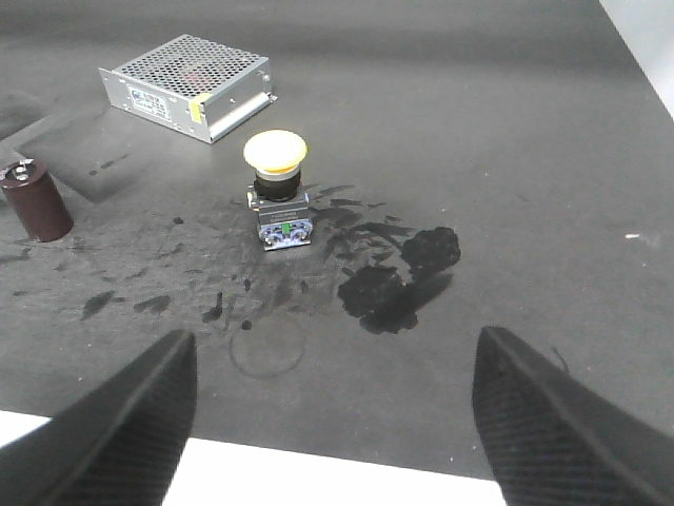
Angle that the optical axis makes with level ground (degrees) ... 45
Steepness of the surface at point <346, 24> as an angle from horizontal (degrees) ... 0
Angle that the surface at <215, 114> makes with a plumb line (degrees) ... 4
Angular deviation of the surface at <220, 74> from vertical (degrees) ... 89
